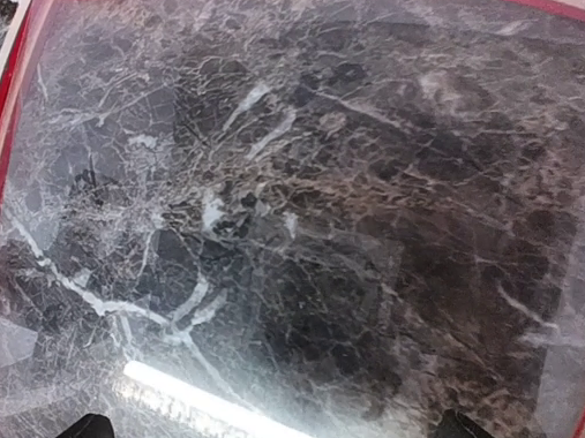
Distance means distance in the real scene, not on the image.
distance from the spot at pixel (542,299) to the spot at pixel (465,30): 91 mm
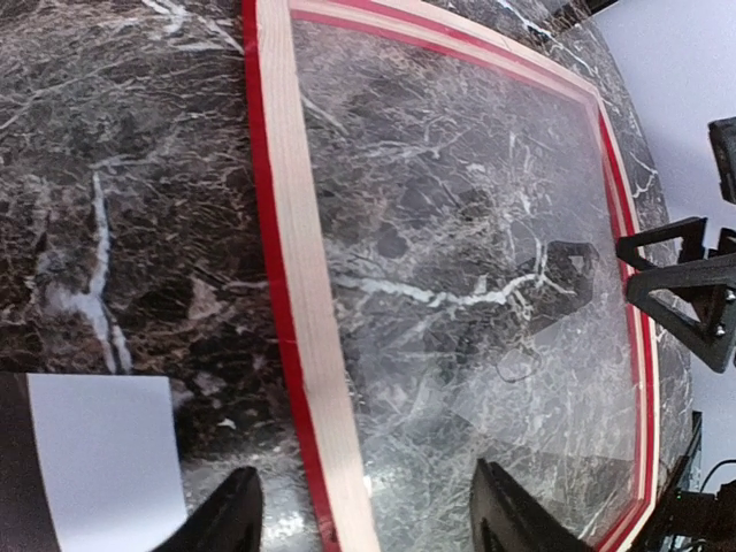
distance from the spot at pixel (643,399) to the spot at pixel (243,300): 383 mm
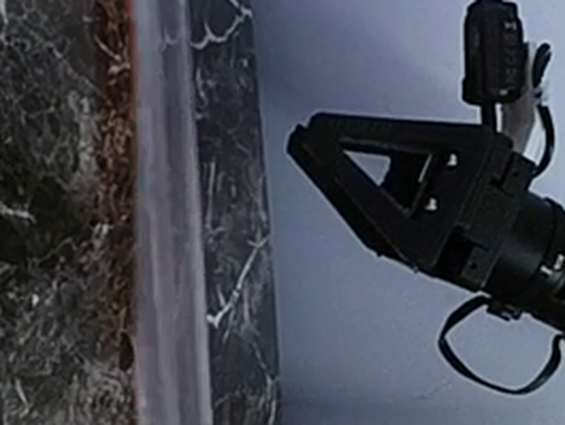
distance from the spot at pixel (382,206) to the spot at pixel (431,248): 29 mm
